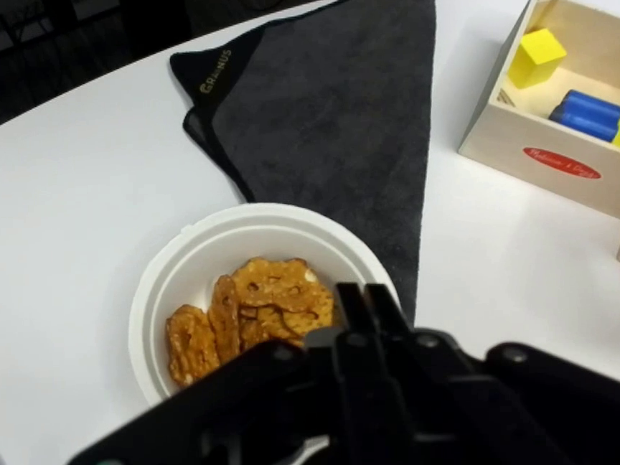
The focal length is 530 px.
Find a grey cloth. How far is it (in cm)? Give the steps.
Pixel: (308, 119)
Endpoints: (202, 147), (427, 159)
Size in the image = √((427 - 202)² + (159 - 147)²) = 225 px
Actual size ≈ 17.3 cm
Distance = focal length · actual size / size in the image = 530 · 17.3 / 225 = 40.8 cm
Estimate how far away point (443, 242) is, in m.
0.388
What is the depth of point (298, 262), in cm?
33.9
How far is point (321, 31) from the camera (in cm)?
45.8
